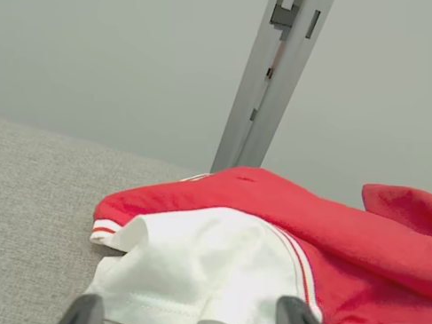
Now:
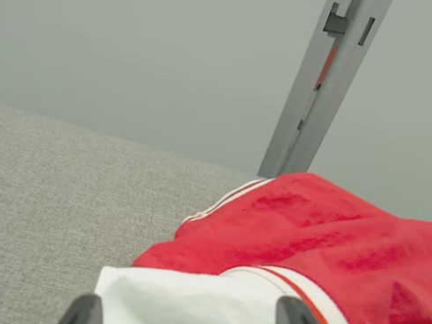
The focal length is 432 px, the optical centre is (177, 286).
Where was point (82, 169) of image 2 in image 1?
[2, 165]
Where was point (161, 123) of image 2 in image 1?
[109, 117]
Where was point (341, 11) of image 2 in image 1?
[286, 3]
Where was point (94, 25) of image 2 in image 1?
[34, 15]
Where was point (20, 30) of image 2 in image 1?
out of view
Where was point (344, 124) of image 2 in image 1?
[295, 116]
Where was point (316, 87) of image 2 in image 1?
[266, 78]
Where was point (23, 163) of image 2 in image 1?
out of view
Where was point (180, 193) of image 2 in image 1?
[109, 190]
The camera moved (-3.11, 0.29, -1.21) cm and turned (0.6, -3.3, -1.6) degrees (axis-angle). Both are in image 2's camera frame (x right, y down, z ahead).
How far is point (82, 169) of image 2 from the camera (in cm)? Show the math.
Same point in image 1: (2, 165)
Lens distortion: small
With the camera's turn undone = (2, 165) rotated by (-0.6, 3.3, 1.6) degrees = (34, 168)
Parallax in x = 34 - 82 = -48 px
Pixels from centre = 34 - 177 = -143 px
Depth = (focal length * move right - pixels from centre * move ahead) / parallax = (432 * (-3.11) - (-143) * (-1.21)) / (-48) = (-1343.52 - 173.03) / (-48) = -1516.55 / (-48) = 31.6 cm
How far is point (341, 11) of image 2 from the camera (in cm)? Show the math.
Same point in image 1: (286, 3)
Lens distortion: too large to triangulate
Depth ~ 56.0 cm
